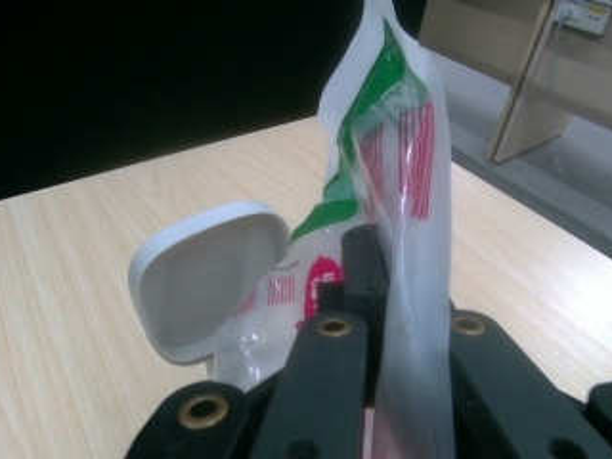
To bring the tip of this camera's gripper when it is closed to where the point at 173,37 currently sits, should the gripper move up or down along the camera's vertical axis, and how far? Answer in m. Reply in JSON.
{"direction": "up", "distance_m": 0.316}

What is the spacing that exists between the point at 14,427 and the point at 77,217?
0.214m

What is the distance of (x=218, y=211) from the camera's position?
17.4cm

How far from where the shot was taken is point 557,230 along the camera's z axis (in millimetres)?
462

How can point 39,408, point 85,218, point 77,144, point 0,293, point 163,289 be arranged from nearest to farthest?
point 163,289 → point 39,408 → point 0,293 → point 85,218 → point 77,144

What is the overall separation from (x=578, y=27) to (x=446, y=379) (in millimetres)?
1724

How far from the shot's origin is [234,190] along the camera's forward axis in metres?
0.485

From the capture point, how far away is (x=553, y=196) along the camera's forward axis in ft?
5.513

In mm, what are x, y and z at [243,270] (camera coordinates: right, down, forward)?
(-29, 19, 197)

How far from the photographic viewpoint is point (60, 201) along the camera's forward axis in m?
0.456

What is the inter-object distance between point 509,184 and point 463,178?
4.510 feet

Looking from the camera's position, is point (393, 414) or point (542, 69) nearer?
point (393, 414)

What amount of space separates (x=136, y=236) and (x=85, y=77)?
1.214 feet

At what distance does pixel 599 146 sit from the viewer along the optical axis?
202.0cm

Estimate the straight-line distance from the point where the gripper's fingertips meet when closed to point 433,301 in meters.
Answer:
0.041

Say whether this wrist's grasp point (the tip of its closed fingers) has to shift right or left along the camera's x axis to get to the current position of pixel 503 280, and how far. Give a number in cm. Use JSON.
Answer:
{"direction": "right", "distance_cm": 18.0}

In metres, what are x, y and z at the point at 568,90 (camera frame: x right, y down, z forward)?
(0.974, -0.515, 1.465)

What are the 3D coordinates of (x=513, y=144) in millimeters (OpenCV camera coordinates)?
(929, -381, 1793)

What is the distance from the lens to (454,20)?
170.4 cm

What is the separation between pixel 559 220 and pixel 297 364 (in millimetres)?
1800

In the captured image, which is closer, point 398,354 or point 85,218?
point 398,354

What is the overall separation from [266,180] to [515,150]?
1.697 meters

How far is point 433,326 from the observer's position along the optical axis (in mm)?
69

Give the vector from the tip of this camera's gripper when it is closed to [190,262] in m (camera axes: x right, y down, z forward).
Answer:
(-0.064, 0.007, 0.062)

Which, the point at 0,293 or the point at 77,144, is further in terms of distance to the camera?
the point at 77,144

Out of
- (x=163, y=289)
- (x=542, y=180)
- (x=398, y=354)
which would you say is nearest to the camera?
(x=398, y=354)

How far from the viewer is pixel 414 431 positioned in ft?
0.221
